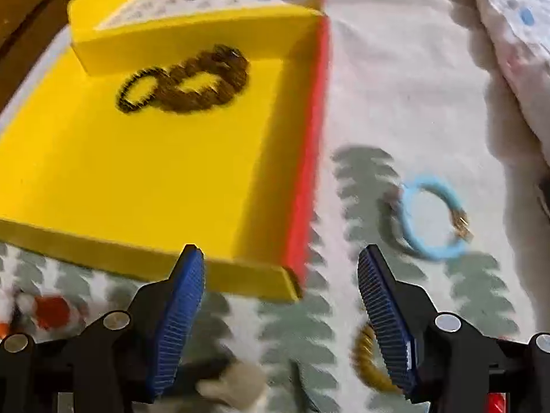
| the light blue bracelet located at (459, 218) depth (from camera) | 0.24 m |
